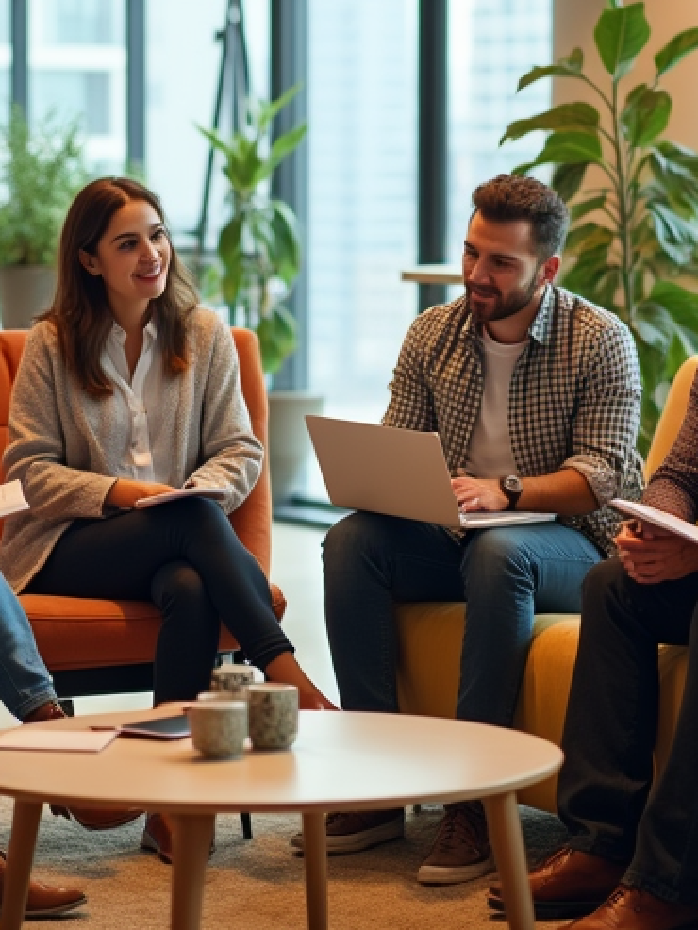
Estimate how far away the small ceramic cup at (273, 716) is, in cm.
323.0
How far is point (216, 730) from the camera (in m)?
3.17
